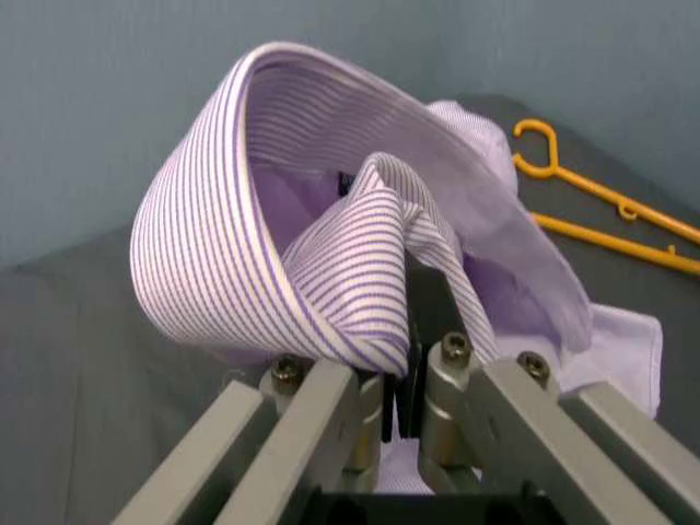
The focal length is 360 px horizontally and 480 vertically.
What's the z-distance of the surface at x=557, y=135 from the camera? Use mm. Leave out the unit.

545

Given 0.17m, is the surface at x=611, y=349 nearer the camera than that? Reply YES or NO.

NO

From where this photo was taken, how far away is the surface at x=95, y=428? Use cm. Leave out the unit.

32.0

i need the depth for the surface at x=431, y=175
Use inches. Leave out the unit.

5.8

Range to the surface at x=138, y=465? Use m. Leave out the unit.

0.306

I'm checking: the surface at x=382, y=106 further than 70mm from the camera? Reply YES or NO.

YES

